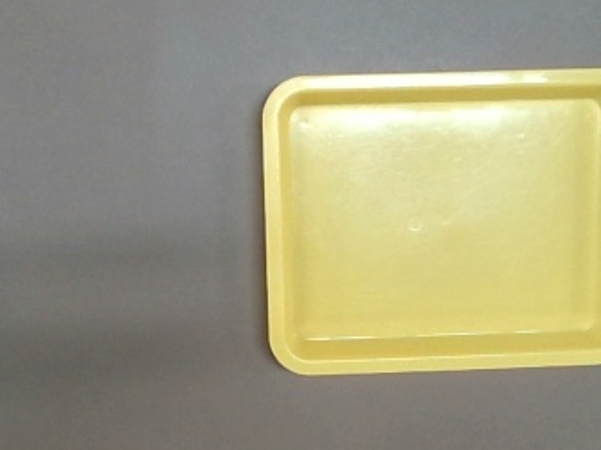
How far do you reckon the surface at (29, 445) is from the yellow tray located at (454, 220)? Report lengths in millimeters. Return JSON. Answer: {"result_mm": 450}
The surface at (69, 432): less than 1300 millimeters from camera? Return JSON. Answer: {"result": true}
Is the yellow tray located at (454, 220) in excess of 500 millimeters from the lens? Return JSON. Answer: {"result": true}
How far does the surface at (596, 161) lie from the point of view of this shot? Report lengths in millimeters. Return JSON. Answer: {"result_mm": 648}
I need the actual distance from the surface at (574, 292) to the surface at (596, 161), not the on-screen one. Report lengths in millimeters. Return JSON. Answer: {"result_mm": 123}
If I'm looking through this camera, how far away is the surface at (596, 150)? Report lengths in millimeters. Return JSON. Answer: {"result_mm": 647}
I'd like the distance from the camera to the surface at (96, 377). Report lengths in millimeters. Return JSON. Answer: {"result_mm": 640}
